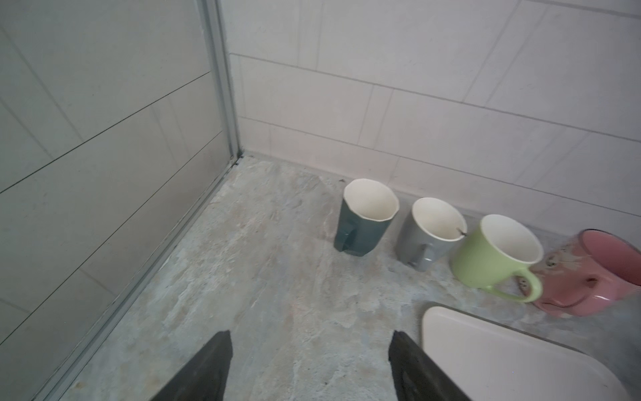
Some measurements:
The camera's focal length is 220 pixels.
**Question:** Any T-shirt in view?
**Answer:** No.

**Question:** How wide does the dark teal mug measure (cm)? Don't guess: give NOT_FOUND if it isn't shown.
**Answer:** About 7.7 cm.

